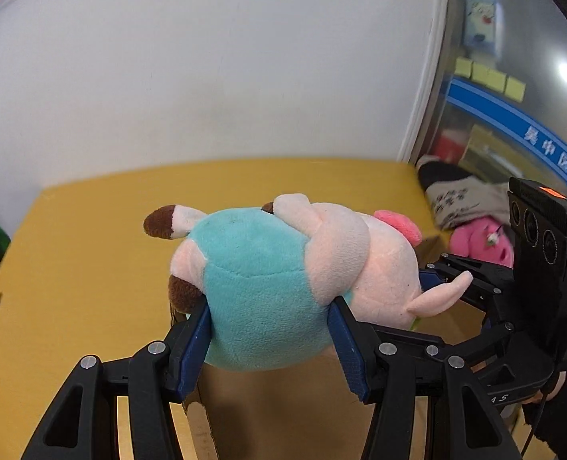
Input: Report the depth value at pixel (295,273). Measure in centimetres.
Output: 10.4 cm from the camera.
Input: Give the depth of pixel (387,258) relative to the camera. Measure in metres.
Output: The camera is 0.123 m from pixel (387,258).
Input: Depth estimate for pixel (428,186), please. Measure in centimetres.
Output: That's 71.9 cm.
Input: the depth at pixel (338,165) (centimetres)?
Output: Looks like 73.4 cm.
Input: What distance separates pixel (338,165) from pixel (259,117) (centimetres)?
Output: About 28.5 cm.
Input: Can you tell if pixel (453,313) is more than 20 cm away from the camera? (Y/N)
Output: Y
